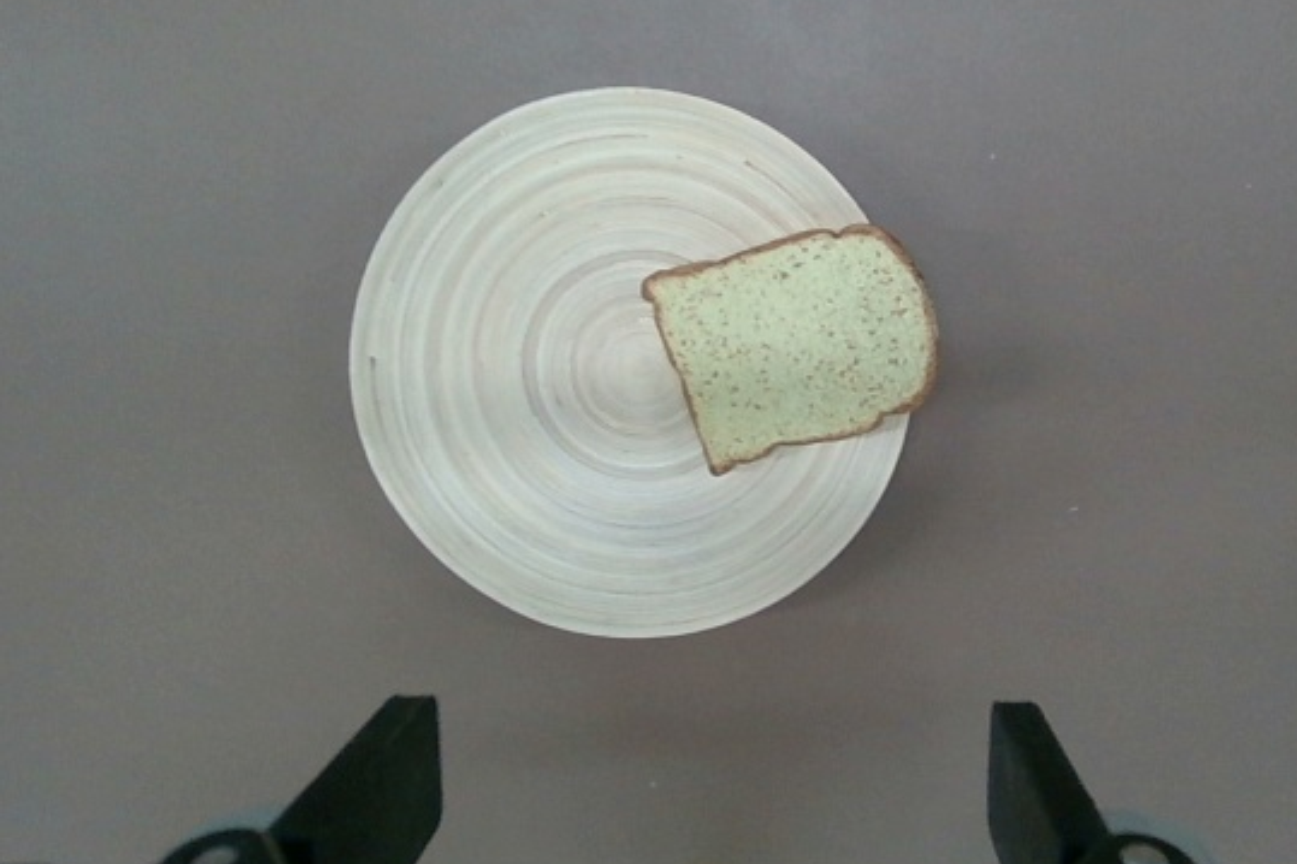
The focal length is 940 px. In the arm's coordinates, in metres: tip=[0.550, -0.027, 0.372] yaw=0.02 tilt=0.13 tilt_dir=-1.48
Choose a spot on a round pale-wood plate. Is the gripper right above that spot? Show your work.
Round pale-wood plate: at (532, 446)
Spot straight below the gripper: (750, 347)
Gap right in the image: about -0.124 m
Gap up in the image: about -0.058 m
Image right, in the arm's axes = (cos(yaw), sin(yaw)) = (cos(0.02), sin(0.02)) = (1.000, 0.020)
Image up, in the arm's axes = (-sin(yaw), cos(yaw)) = (-0.020, 1.000)
Move = gap right * image right + gap up * image up = -0.124 * (1.000, 0.020) + (-0.058) * (-0.020, 1.000) = (-0.123, -0.060) m
New position = tip + move = (0.550, -0.027) + (-0.123, -0.060) = (0.427, -0.087) m
Distance to move = sqrt((-0.123)^2 + (-0.060)^2) = 0.137 m
Lined up (within 0.02 m)? 0.137 >= 0.02, so no
